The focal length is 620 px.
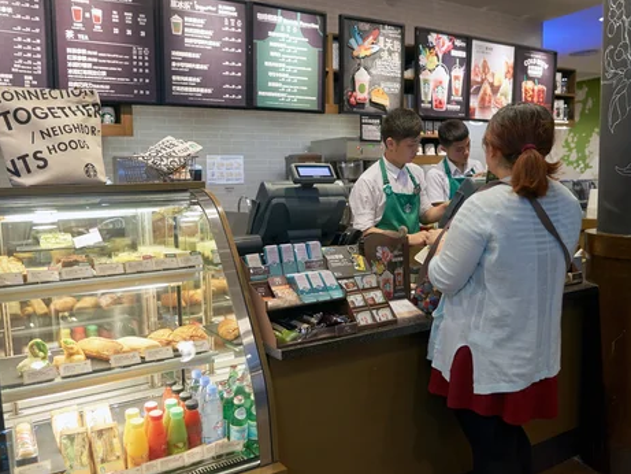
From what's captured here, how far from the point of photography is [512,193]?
208 cm

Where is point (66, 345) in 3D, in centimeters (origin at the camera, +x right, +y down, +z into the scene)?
(-83, 36, 202)

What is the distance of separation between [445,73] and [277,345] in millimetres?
4480

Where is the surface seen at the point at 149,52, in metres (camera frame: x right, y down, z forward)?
(-1.18, -1.31, 4.41)

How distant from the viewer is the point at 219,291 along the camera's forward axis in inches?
88.5

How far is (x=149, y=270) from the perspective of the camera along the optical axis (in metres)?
2.12

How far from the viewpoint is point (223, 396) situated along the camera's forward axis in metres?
2.13

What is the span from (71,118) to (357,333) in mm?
1234

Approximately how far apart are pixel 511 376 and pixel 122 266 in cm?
138

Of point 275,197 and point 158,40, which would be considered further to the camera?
point 158,40

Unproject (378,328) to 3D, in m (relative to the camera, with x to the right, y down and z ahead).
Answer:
(0.24, 0.34, 2.32)

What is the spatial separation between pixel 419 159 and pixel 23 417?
4.52 metres

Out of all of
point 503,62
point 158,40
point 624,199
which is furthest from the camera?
point 503,62

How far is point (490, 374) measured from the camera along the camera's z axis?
2131 mm

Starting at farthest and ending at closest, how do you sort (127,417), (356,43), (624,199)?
1. (356,43)
2. (624,199)
3. (127,417)

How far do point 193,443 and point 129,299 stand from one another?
1.96ft

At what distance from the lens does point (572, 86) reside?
24.0ft

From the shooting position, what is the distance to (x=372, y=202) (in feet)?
10.6

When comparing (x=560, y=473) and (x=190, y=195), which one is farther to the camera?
(x=560, y=473)

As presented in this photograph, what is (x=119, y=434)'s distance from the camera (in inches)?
79.9

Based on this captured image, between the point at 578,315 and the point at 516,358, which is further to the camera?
the point at 578,315

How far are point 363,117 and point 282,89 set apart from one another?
847mm

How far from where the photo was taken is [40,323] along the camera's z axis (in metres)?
2.12
